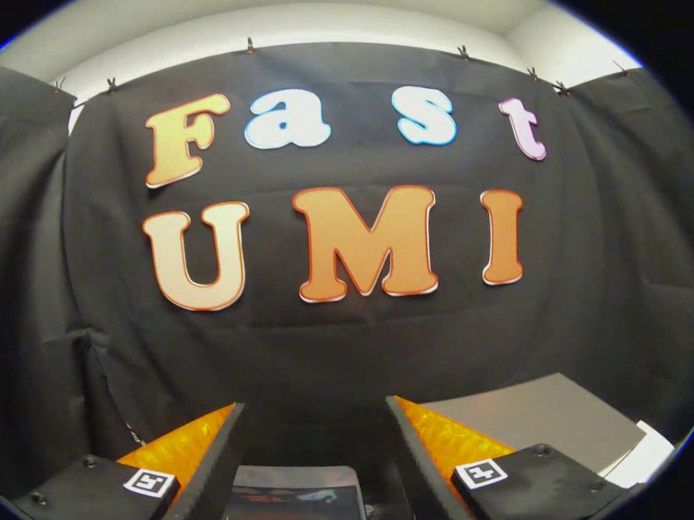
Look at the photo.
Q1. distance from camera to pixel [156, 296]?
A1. Roughly 73.5 cm.

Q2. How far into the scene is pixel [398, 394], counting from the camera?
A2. Roughly 79.9 cm.

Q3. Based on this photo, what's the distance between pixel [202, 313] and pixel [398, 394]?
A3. Roughly 66.1 cm.

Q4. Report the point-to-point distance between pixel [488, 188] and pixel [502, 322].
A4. Roughly 48.1 cm.

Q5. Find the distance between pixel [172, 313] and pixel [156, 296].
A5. Roughly 7.9 cm.

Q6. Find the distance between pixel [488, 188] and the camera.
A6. Roughly 79.2 cm.

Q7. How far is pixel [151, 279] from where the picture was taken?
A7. Roughly 73.1 cm.

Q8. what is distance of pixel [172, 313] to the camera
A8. Roughly 74.1 cm.

